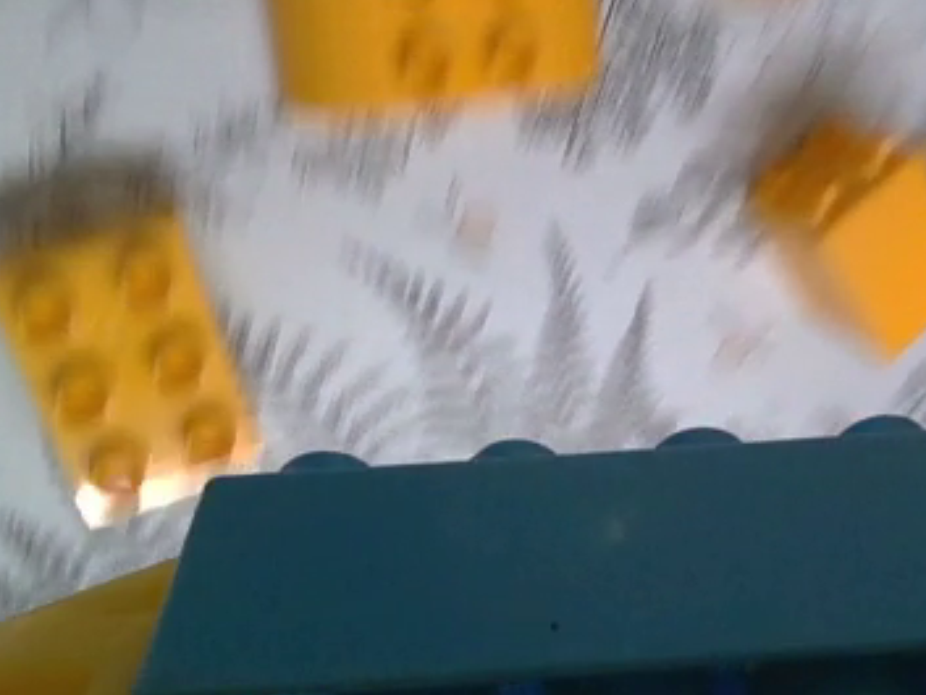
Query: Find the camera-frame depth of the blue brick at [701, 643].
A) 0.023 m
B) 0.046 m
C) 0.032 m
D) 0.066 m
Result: D)
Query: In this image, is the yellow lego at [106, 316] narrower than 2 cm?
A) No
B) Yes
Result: A)
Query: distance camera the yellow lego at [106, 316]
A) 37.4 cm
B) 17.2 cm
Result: B)
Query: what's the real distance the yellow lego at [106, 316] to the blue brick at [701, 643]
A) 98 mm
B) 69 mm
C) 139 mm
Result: C)
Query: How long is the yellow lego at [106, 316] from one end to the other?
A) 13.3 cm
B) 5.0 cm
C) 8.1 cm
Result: B)
